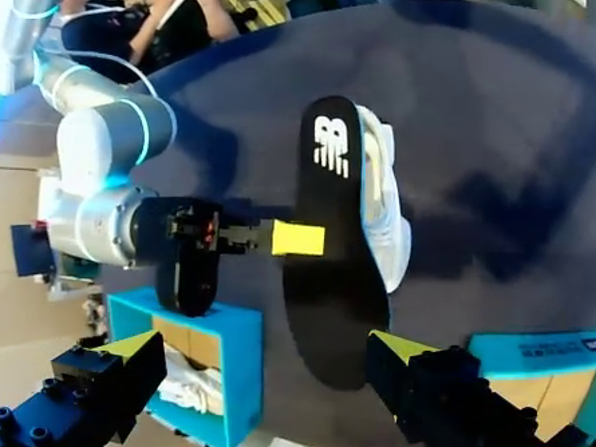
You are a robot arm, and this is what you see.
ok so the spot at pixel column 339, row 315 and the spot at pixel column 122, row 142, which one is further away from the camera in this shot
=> the spot at pixel column 122, row 142
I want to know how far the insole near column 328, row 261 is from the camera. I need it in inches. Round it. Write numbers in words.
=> nine inches
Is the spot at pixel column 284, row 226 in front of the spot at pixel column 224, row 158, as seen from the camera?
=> yep
